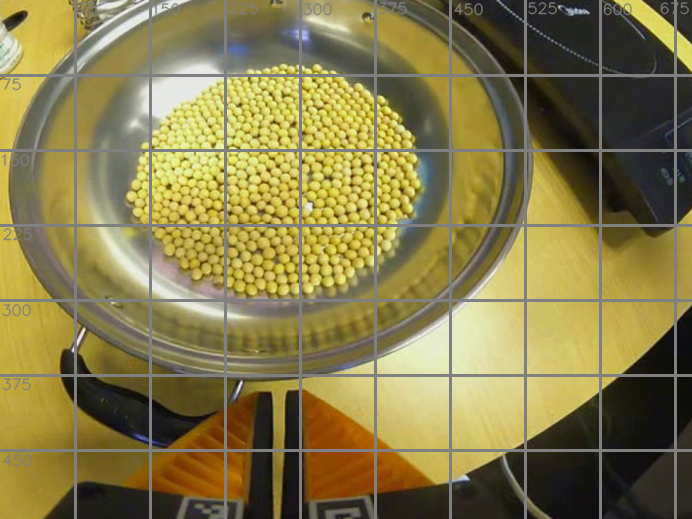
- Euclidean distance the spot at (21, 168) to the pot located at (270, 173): 14.7 cm
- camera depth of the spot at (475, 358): 22.0 cm
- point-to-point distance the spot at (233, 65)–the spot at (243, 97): 3.4 cm
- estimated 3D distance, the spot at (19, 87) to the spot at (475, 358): 47.6 cm
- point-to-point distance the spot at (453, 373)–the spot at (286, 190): 15.6 cm
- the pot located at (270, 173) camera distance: 22.4 cm
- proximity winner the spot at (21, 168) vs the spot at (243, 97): The spot at (21, 168)
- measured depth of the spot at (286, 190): 22.1 cm
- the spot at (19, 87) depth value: 25.2 cm
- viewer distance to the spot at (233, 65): 23.8 cm
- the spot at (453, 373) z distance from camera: 21.6 cm
